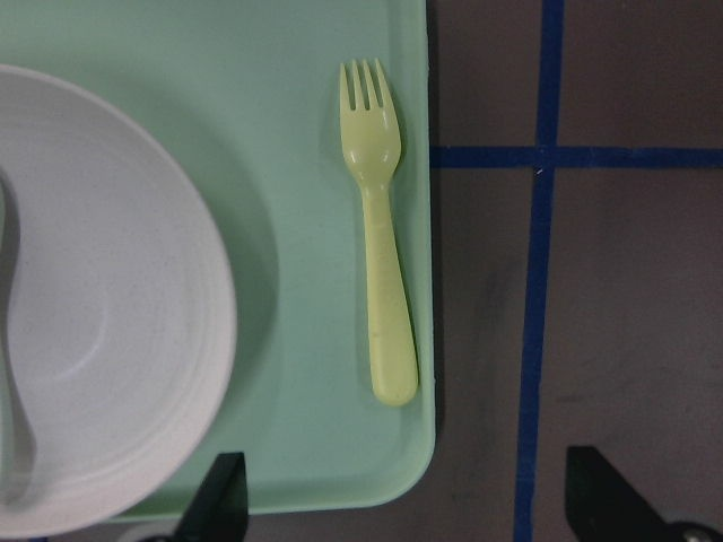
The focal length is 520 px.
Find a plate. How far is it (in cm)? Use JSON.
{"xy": [119, 315], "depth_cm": 23.6}
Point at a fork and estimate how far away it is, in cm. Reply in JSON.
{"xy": [367, 117], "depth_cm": 22.5}
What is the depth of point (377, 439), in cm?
25.4
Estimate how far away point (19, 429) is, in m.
0.245
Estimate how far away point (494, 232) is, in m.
0.244
